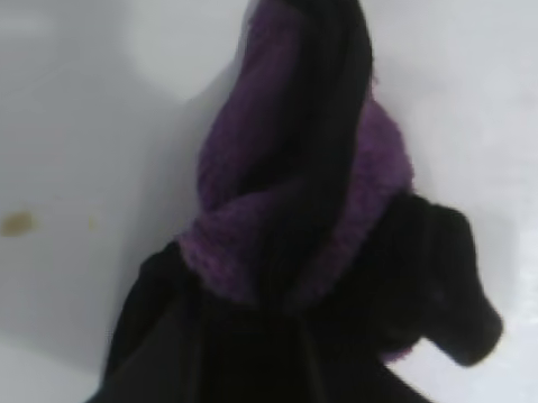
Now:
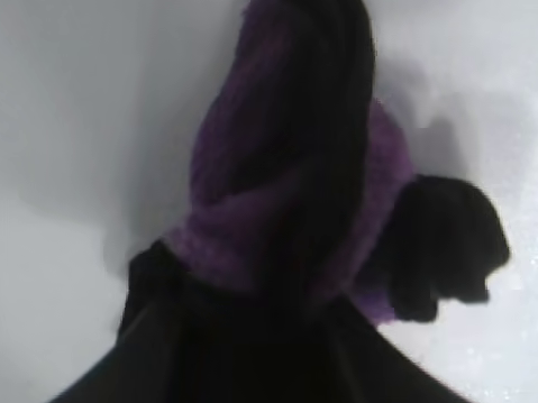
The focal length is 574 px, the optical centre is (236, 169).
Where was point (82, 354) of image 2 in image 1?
out of view
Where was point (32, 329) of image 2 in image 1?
out of view
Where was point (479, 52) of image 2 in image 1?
hidden
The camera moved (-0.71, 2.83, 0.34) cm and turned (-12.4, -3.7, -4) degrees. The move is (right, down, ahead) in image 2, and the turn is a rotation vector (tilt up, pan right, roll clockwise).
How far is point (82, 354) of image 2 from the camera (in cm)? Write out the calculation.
Match in image 1: out of view, so can't triangulate
Estimated depth ≈ 18.3 cm
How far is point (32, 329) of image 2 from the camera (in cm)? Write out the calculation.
Match in image 1: out of view, so can't triangulate
Estimated depth ≈ 18.3 cm
